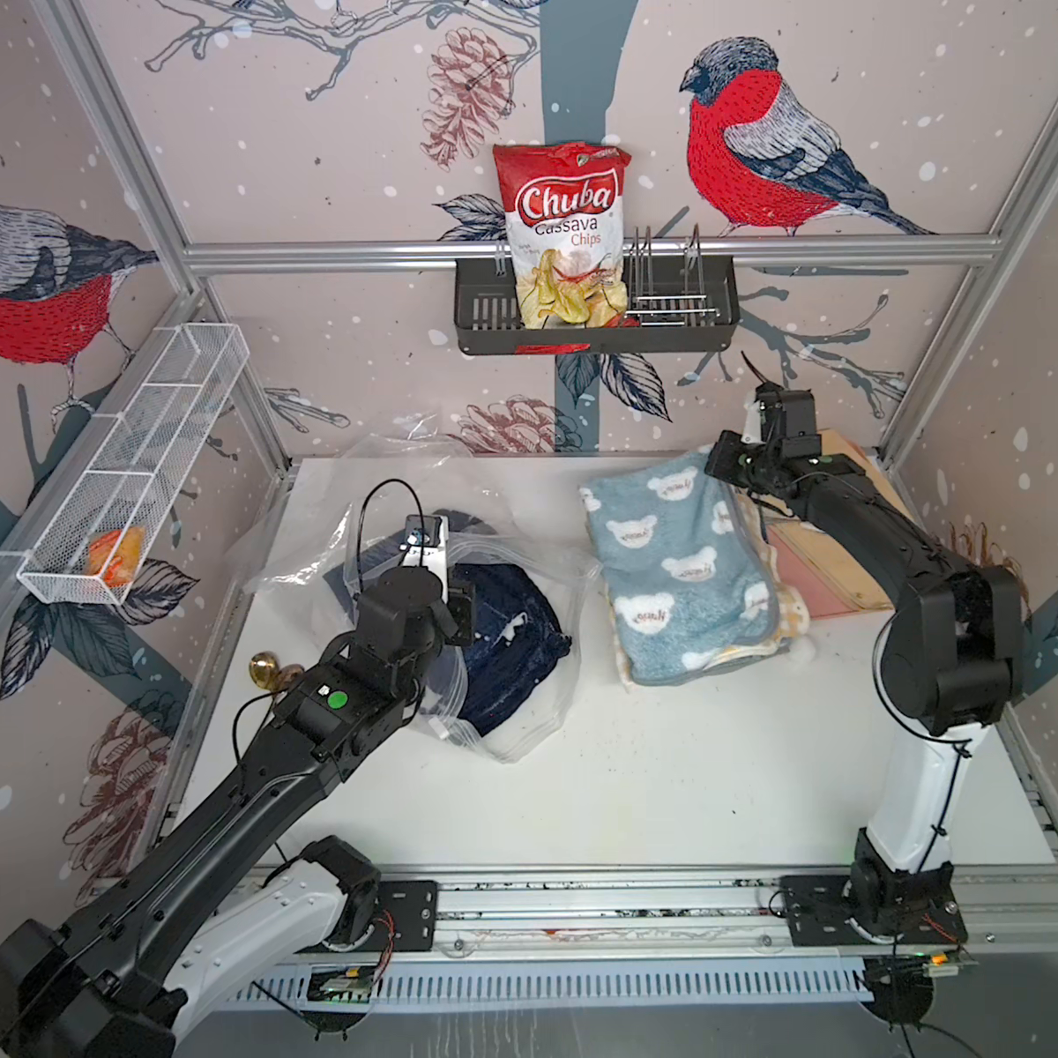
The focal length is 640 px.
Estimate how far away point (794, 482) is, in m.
0.709
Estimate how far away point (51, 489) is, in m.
0.700
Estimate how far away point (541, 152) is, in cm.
83.1
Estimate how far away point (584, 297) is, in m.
0.891
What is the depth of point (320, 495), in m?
1.186
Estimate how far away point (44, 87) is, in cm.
72.2
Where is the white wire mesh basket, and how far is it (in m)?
(99, 527), 0.732 m
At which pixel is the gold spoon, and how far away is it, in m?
(259, 666), 0.942 m
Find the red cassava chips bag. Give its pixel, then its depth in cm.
(562, 200), 83.1 cm
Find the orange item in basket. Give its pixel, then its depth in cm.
(115, 557), 67.3 cm
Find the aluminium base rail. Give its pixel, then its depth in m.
(967, 914), 0.751 m
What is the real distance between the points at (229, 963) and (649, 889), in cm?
47.6
